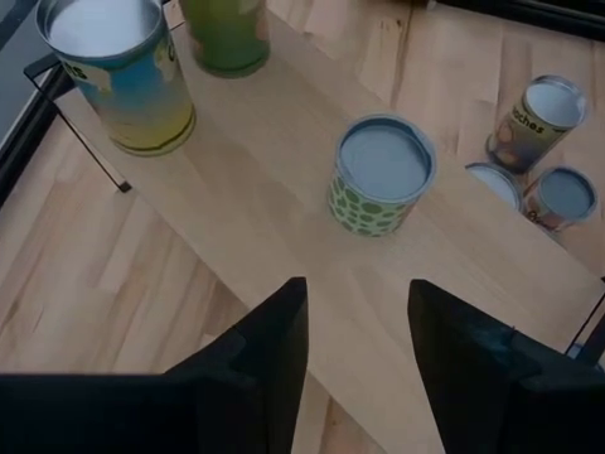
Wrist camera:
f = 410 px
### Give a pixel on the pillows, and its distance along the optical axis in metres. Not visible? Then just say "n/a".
n/a

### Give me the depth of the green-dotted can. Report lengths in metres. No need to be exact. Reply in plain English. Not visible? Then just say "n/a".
Around 0.25 m.

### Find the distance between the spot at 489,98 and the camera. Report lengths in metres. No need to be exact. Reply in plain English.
About 0.53 m.

